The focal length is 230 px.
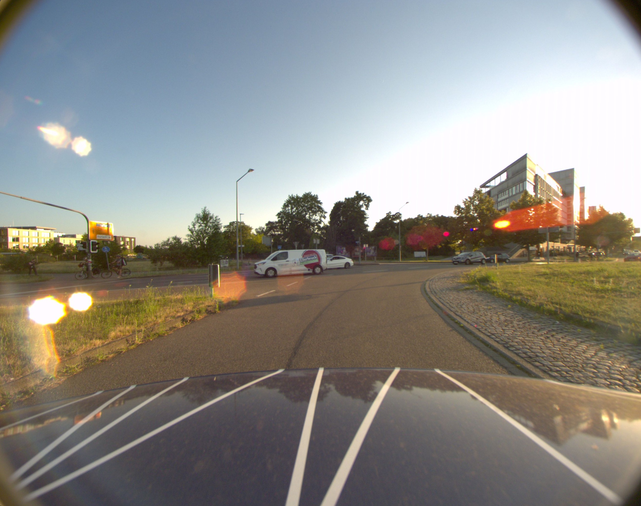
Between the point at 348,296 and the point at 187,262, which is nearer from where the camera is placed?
the point at 348,296

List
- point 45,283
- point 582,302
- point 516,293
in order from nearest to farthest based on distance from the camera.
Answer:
point 582,302 → point 516,293 → point 45,283

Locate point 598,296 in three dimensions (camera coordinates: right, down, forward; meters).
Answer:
(7.62, 1.13, 6.20)

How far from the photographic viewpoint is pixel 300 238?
69.6 m

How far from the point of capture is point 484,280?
9.27 metres

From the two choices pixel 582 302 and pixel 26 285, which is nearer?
pixel 582 302

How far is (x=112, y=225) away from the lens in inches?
768

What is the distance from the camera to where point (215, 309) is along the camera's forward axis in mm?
6378

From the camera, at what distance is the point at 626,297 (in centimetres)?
607

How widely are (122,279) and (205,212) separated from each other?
13.3m

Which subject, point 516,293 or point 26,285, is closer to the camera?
point 516,293

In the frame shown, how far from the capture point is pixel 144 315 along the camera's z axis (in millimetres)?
5346

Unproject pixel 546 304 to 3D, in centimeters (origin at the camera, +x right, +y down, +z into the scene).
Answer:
(572, 123, 573)

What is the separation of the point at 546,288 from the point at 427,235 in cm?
3572

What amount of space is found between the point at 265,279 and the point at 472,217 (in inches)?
1523

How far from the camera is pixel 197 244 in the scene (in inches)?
1148

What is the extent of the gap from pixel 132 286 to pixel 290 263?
31.7 feet

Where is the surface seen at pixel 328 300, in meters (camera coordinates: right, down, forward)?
(0.23, 1.59, 8.04)

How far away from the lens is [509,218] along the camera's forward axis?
133ft

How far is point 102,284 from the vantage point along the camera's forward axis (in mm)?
14996

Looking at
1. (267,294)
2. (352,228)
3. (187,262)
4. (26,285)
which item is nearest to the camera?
(267,294)

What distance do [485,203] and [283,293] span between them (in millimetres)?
46202

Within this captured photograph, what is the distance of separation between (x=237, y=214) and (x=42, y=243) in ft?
336
